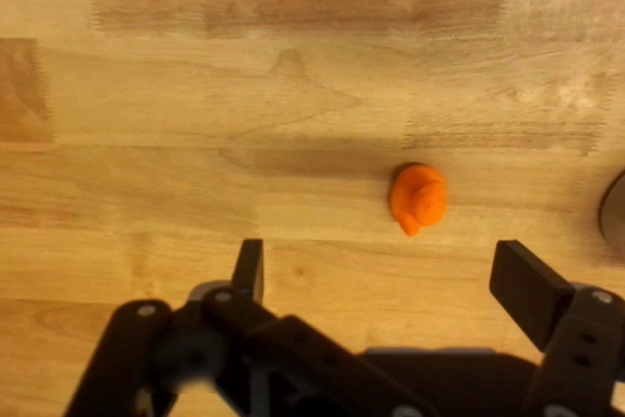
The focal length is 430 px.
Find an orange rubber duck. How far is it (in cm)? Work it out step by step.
Position in the image: (419, 187)
Endpoints: (403, 169), (433, 224)
Span in pixels = sqrt((433 - 403)^2 + (224 - 169)^2) = 63 px
Real span ≈ 4.6 cm
Depth = focal length * real span / span in pixels = 430 * 4.6 / 63 = 31.4 cm
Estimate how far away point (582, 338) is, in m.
0.091
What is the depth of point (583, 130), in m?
0.297
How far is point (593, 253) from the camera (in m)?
0.334
